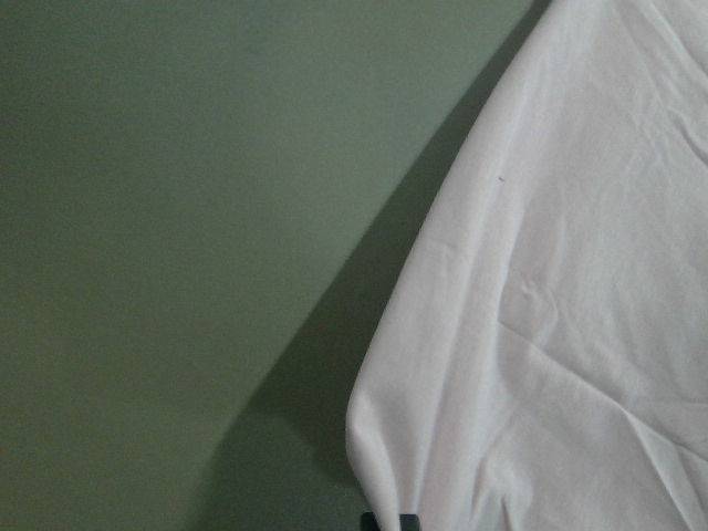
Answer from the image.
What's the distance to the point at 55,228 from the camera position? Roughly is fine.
198 mm
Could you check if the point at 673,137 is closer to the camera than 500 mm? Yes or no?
yes
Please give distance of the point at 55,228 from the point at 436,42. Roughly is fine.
176 mm
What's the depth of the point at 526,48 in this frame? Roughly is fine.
233 mm
